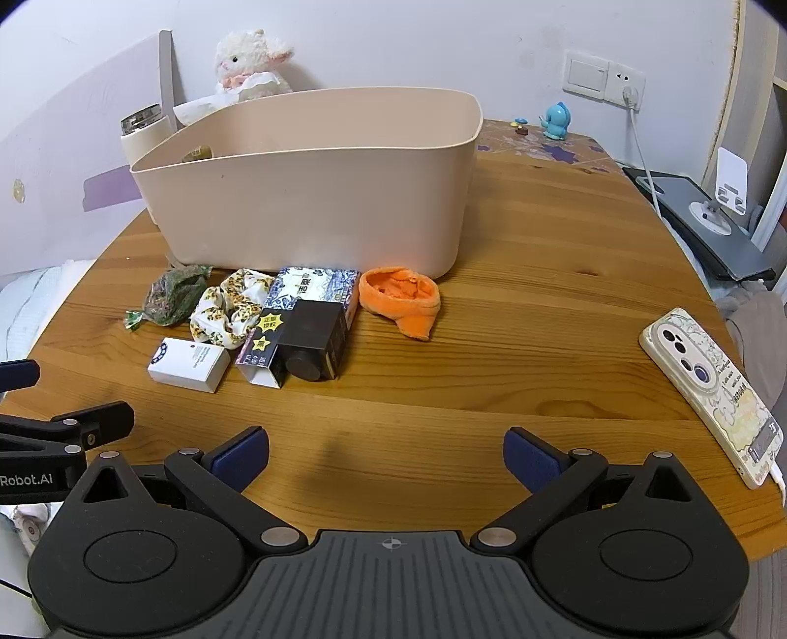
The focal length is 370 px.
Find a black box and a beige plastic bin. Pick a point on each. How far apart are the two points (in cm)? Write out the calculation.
Black box: pixel (313, 340), depth ≈ 21.5 cm
Beige plastic bin: pixel (340, 178), depth ≈ 20.8 cm
Offset across the image ≈ 10.1 cm
Depth offset = 21.5 − 20.8 = 0.7 cm
Total distance = √(offset across the image² + depth offset²) = √(10.1² + 0.7²) = 10.1 cm
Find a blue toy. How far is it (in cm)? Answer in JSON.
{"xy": [556, 123], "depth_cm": 51.8}
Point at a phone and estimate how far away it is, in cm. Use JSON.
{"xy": [676, 342], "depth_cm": 22.6}
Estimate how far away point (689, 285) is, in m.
0.291
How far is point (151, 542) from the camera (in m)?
0.047
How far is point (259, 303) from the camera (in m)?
0.259
